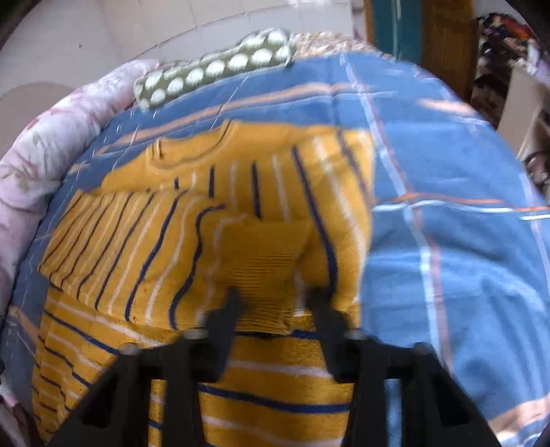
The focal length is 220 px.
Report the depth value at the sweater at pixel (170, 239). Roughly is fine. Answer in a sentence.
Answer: The picture puts the sweater at pixel (170, 239) at a depth of 16 centimetres.
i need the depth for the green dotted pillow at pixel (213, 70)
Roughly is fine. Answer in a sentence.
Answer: The camera sees the green dotted pillow at pixel (213, 70) at a depth of 39 centimetres.
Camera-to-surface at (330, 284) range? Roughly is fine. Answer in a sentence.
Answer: The estimated depth of the surface at (330, 284) from the camera is 11 centimetres.
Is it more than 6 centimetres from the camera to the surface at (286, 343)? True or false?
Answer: True.
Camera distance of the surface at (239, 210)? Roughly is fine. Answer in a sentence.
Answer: Looking through the camera, the surface at (239, 210) is about 17 centimetres away.
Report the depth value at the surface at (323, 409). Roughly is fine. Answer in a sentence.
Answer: The surface at (323, 409) appears at a camera distance of 8 centimetres.
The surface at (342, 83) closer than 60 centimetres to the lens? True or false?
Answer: True.
